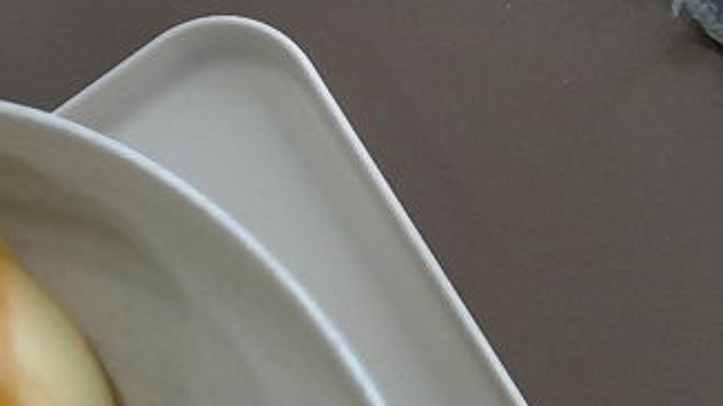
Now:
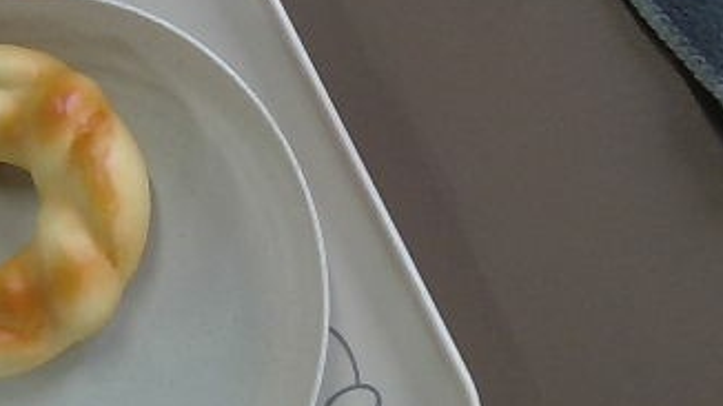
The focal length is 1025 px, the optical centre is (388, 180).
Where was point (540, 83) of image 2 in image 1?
[659, 183]
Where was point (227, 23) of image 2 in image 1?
[290, 148]
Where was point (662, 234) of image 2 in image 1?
out of view
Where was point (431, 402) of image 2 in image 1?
out of view
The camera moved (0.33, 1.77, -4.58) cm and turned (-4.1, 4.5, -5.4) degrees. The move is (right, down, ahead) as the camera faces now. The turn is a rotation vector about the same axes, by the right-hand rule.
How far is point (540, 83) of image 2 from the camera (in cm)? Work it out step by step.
In image 1: (659, 183)
Lens distortion: small
Corrected for the turn = (659, 183) rotated by (4.1, -4.5, 5.4) degrees = (577, 132)
Disparity in y = 132 - 83 = 49 px
Pixels from centre = 132 - 180 = -48 px
Depth = (focal length * move down - pixels from centre * move ahead) / disparity = (1025 * 1.77 - (-48) * (-4.58)) / 49 = (1814.25 - 219.84) / 49 = 1594.41 / 49 = 32.5 cm
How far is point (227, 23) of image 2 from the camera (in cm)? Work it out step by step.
In image 1: (290, 148)
Lens distortion: small
Corrected for the turn = (290, 148) rotated by (4.1, -4.5, 5.4) degrees = (214, 61)
Disparity in y = 61 - 23 = 38 px
Pixels from centre = 61 - 180 = -119 px
Depth = (focal length * move down - pixels from centre * move ahead) / disparity = (1025 * 1.77 - (-119) * (-4.58)) / 38 = (1814.25 - 545.02) / 38 = 1269.23 / 38 = 33.4 cm
